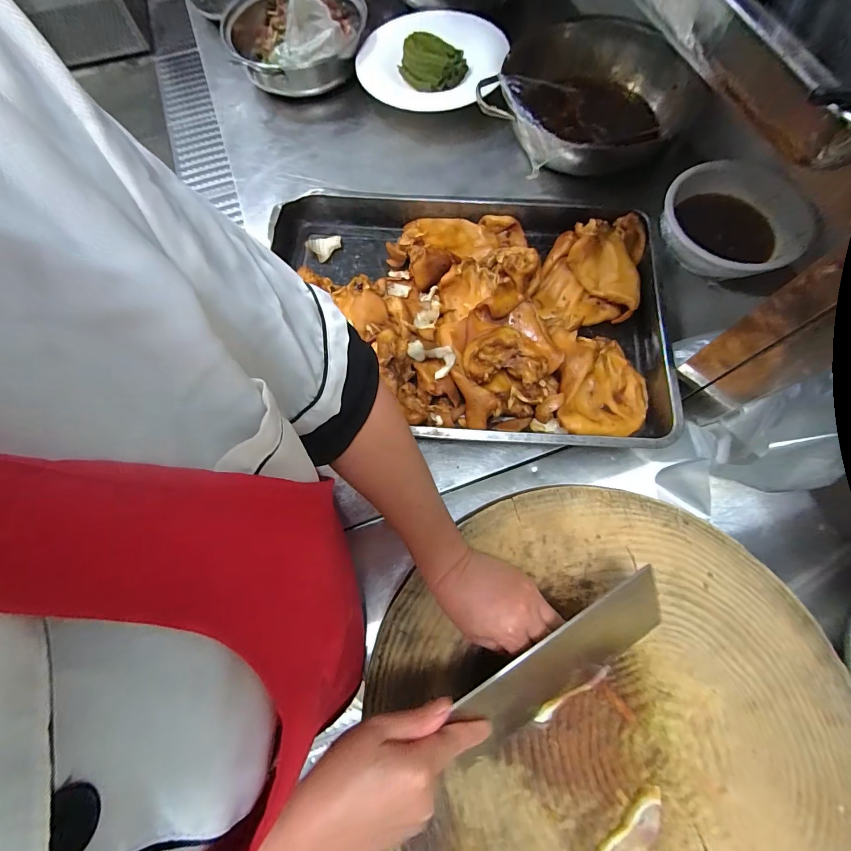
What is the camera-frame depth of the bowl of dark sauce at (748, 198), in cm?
54.9
